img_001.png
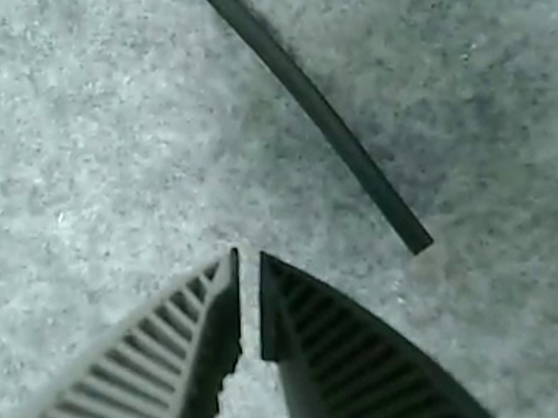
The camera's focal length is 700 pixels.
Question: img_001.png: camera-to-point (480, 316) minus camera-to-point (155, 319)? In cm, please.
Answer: 3.0 centimetres

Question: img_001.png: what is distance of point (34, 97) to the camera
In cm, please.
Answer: 14.5 centimetres

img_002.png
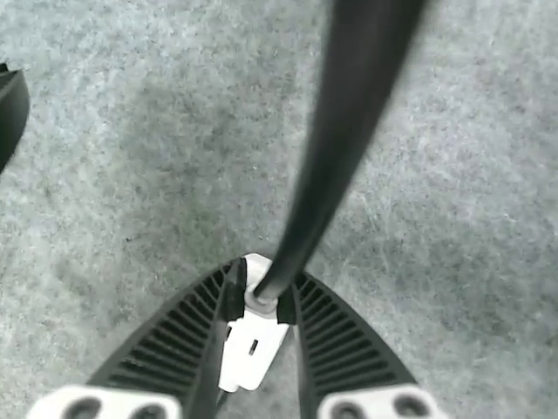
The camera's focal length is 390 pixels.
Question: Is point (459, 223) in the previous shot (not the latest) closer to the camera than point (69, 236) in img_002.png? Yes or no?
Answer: yes

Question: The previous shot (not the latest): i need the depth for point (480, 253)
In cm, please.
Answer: 13.3 centimetres

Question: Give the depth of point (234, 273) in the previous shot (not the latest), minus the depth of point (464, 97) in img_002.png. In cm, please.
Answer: -5.2 centimetres

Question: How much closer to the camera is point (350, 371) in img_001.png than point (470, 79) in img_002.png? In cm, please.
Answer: 7.7 centimetres

